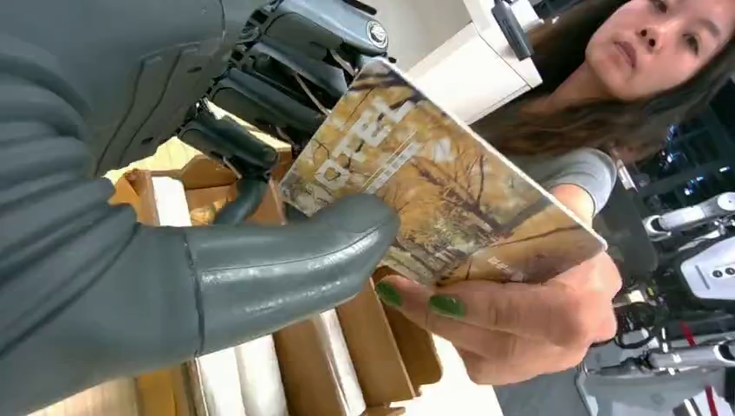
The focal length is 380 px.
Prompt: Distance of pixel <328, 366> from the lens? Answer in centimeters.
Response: The depth is 24.8 cm.

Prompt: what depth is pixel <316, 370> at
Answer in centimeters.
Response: It's roughly 25.1 cm from the lens.

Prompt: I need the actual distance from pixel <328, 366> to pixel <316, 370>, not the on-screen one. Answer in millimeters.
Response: roughly 10 mm

